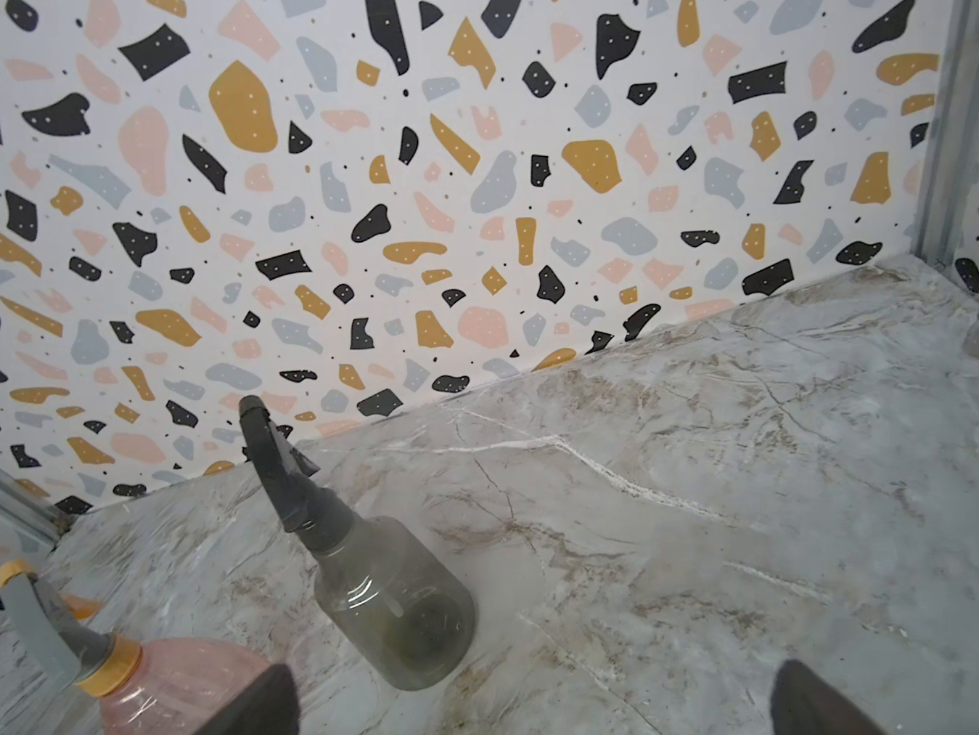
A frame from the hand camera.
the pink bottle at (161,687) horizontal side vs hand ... Left.
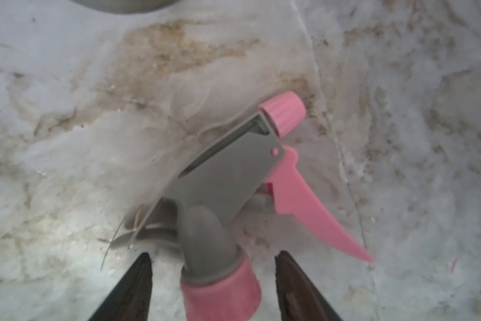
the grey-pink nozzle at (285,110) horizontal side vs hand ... Right.
